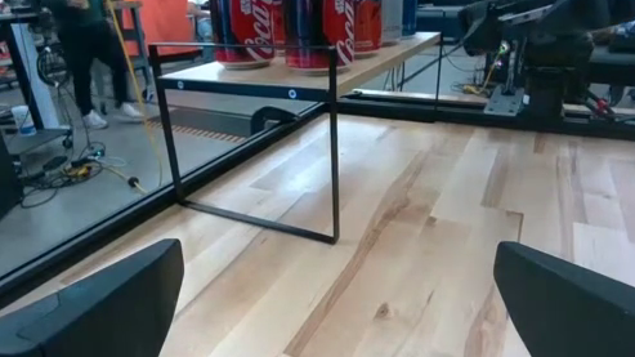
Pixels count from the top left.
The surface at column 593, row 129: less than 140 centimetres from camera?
yes
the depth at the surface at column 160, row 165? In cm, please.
282.1 centimetres
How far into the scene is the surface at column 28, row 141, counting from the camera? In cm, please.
299.4 centimetres
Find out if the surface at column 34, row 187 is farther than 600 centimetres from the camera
no
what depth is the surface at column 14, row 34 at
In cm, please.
297.8 centimetres
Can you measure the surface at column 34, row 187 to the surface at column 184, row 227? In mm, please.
2714 millimetres
